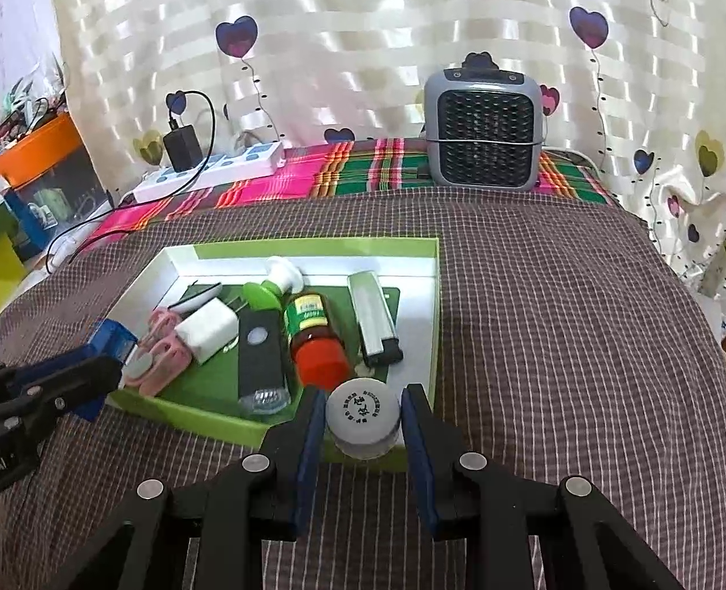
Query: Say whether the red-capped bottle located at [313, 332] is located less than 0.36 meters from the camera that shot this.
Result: Yep.
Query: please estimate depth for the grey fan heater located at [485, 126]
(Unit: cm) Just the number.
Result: 29.0
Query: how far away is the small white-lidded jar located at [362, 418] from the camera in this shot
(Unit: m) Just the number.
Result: 0.109
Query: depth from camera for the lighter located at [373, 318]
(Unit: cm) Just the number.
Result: 21.6
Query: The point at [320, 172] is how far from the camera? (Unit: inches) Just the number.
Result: 16.9
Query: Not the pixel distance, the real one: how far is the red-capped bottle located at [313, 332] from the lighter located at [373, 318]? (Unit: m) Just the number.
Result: 0.045
